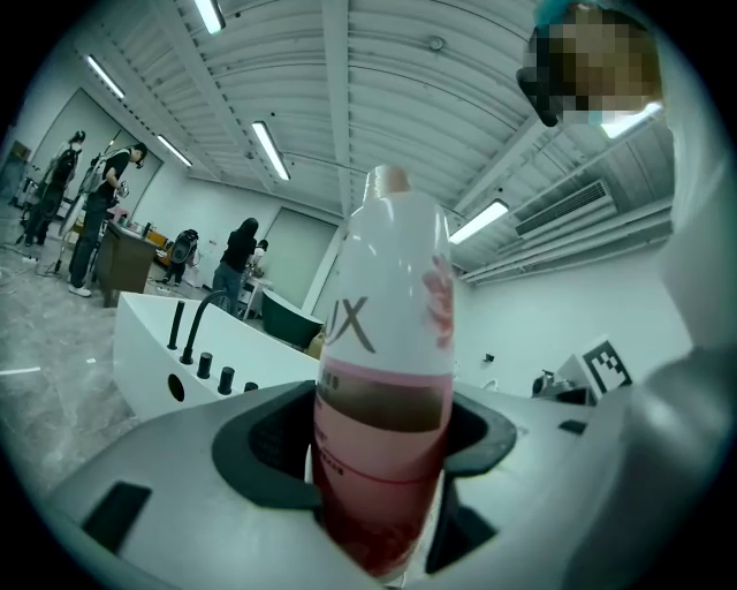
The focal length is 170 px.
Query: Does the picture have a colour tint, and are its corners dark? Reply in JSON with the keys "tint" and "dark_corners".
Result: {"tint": "greenish", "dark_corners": true}
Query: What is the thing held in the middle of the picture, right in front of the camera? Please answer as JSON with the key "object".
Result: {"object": "bottle"}
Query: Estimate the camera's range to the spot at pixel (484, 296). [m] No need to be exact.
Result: 3.4 m
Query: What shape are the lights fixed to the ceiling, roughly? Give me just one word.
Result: Rectangular
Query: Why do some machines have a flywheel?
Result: A flywheel stores spinning energy to help keep the machine's speed steady.
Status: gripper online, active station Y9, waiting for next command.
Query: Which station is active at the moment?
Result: Station Y9
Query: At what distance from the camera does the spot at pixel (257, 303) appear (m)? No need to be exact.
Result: 3.3 m
